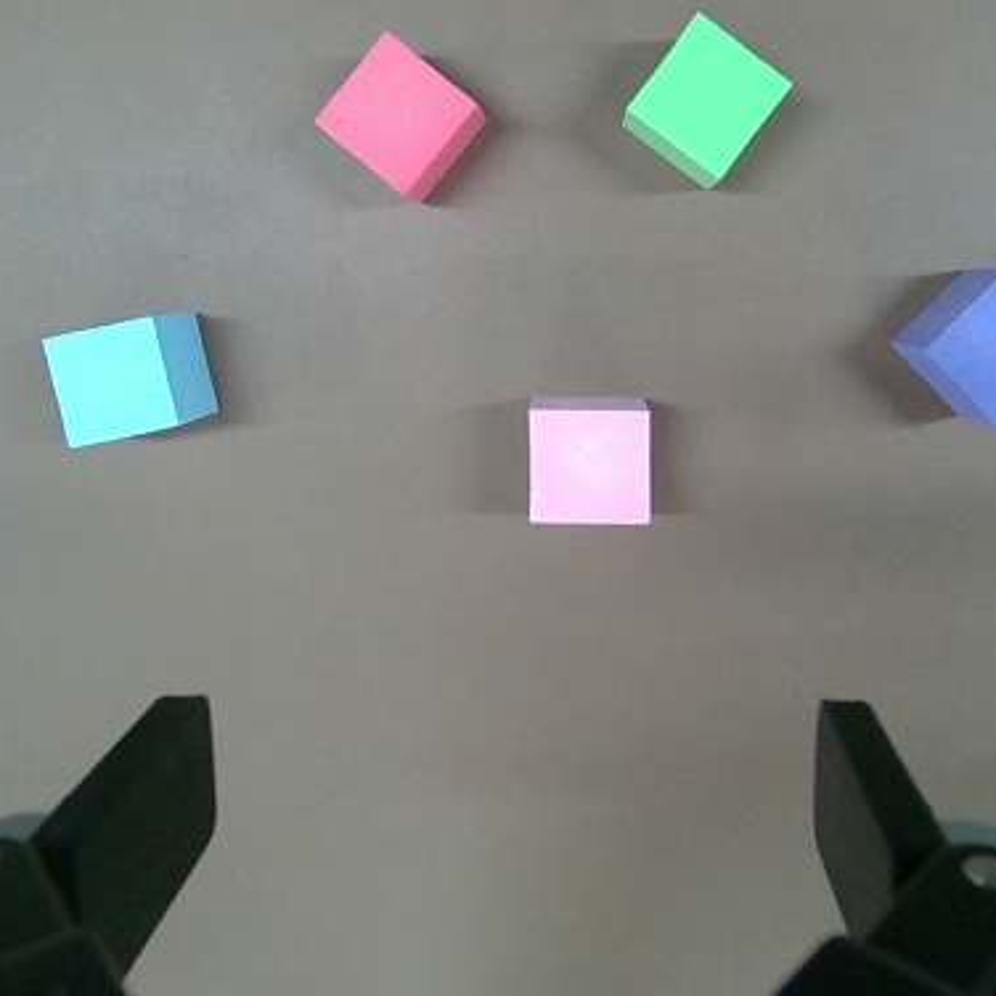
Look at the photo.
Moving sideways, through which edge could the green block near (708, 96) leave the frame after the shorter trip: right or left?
Right.
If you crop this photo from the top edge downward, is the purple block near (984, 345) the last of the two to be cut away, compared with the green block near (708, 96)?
Yes.
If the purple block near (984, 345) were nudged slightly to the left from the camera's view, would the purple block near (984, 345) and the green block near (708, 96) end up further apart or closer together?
Closer together.
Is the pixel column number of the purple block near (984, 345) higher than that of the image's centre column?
Yes.
